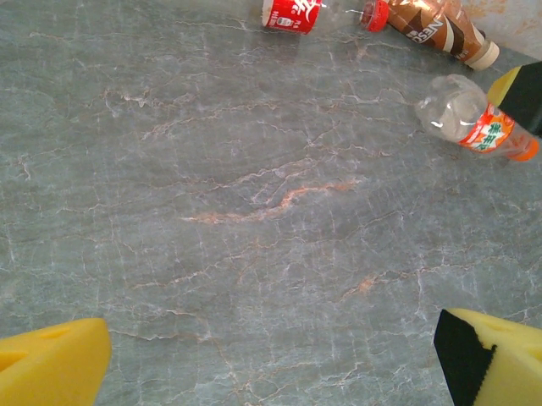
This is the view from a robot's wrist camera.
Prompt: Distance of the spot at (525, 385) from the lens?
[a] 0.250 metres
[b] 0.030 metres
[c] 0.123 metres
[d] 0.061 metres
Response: d

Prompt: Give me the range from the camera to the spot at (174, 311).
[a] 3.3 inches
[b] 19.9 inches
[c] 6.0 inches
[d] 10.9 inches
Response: d

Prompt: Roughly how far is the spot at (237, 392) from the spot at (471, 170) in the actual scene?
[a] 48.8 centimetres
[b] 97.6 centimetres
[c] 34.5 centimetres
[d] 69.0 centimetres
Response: c

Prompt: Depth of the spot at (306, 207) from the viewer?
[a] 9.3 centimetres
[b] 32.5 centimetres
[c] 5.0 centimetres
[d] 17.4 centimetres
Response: b

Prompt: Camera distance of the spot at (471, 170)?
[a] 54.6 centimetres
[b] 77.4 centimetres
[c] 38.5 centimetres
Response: c

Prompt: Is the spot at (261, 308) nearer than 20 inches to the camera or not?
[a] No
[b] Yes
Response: b

